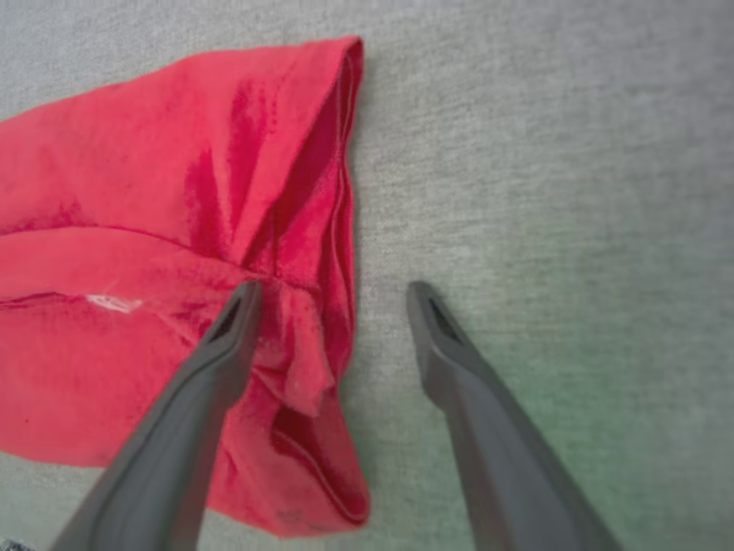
### So is the bunched red hem located at (x=300, y=343) further from the camera than 16 centimetres, would you say? Answer yes or no.
No.

### What distance is the spot at (x=378, y=272) from the camera at? (in cm) Roughly is fine.
10 centimetres.

### how far apart the spot at (x=426, y=485) and the bunched red hem located at (x=300, y=343)
(in cm) Roughly is fine.
5 centimetres.

### So how far away from us is the spot at (x=227, y=295) in this picture? (in cm) Roughly is fine.
11 centimetres.

